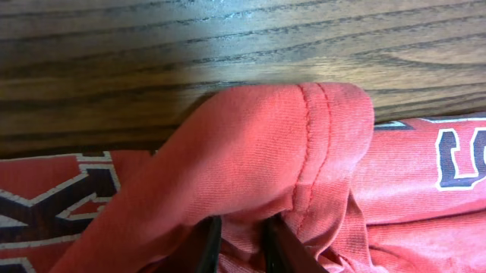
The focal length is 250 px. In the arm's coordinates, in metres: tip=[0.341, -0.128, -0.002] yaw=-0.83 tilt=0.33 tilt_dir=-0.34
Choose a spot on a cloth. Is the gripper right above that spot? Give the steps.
Cloth: pixel (279, 150)
Going straight down, the gripper lands at: (241, 224)
Offset right in the picture ≈ 0.011 m
Offset up in the picture ≈ 0.032 m
Picture right, in the arm's axes = (cos(yaw), sin(yaw)) = (cos(-0.83), sin(-0.83)) = (0.675, -0.738)
Picture up, in the arm's axes = (-sin(yaw), cos(yaw)) = (0.738, 0.675)
Move = offset right × picture right + offset up × picture up = 0.011 × (0.675, -0.738) + 0.032 × (0.738, 0.675) = (0.031, 0.013) m
New position = tip + move = (0.341, -0.128) + (0.031, 0.013) = (0.372, -0.115) m
Distance to move = √(0.031² + 0.013²) = 0.034 m
Lined up (within 0.02 m)? 0.034 ≥ 0.02, so no
